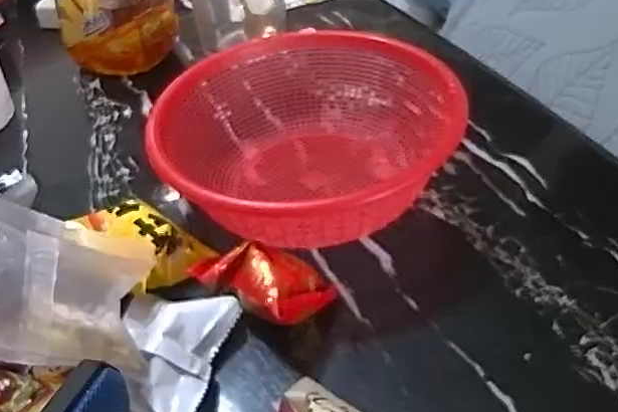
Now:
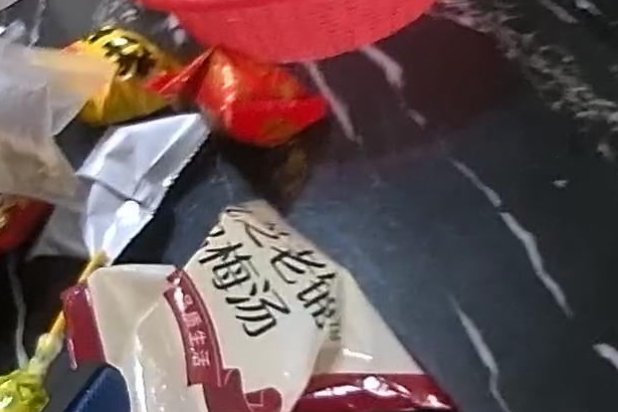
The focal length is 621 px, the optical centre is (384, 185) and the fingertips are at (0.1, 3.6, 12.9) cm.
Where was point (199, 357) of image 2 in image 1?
out of view
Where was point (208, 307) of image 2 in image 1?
out of view
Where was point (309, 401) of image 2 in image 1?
out of view
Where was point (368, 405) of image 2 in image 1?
out of view
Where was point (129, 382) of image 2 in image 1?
out of view
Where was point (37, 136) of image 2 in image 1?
[107, 319]
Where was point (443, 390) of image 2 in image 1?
out of view
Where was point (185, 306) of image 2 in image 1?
out of view
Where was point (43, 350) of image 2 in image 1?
out of view
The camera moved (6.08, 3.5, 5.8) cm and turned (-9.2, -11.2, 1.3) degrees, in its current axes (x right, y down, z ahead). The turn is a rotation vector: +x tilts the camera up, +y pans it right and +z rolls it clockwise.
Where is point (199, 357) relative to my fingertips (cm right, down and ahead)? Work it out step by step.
Same point in image 1: out of view, so can't triangulate
Depth: about 13.1 cm
Right of the camera: about -4.2 cm
Down from the camera: about 3.9 cm
From the fingertips = (right, down, depth) - fingertips = (-4.2, 3.9, 13.1) - (0.1, 3.6, 12.9) = (-4.3, 0.3, 0.2) cm
Would closing now pinch that exact spot? maybe
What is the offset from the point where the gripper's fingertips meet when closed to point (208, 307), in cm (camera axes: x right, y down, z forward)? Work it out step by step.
Same point in image 1: out of view, so can't triangulate
Depth: about 13.9 cm
Right of the camera: about -4.1 cm
Down from the camera: about 2.9 cm
From the fingertips = (right, down, depth) - fingertips = (-4.1, 2.9, 13.9) - (0.1, 3.6, 12.9) = (-4.2, -0.7, 1.0) cm
Would closing now pinch that exact spot? maybe
